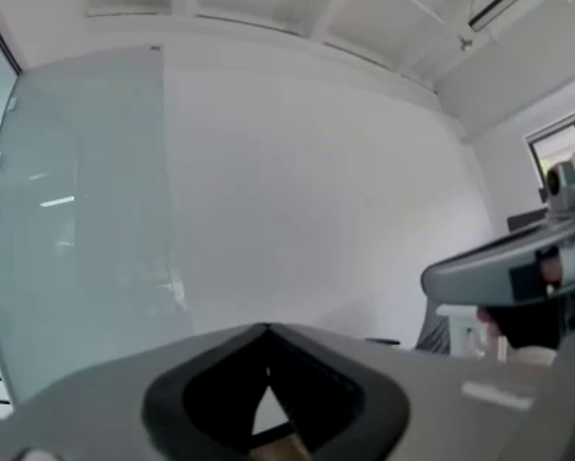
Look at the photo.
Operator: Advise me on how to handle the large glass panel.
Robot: Avoid knocking it; touch it gently.
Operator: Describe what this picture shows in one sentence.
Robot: A wide-angle view from a dark gripper over a grey surface shows a white-walled room with a frosted glass panel on the left and a hand holding a grey device on the right.
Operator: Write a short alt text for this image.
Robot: Gripper's view of a bright indoor room
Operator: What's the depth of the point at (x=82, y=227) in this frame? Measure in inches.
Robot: about 21.3 inches
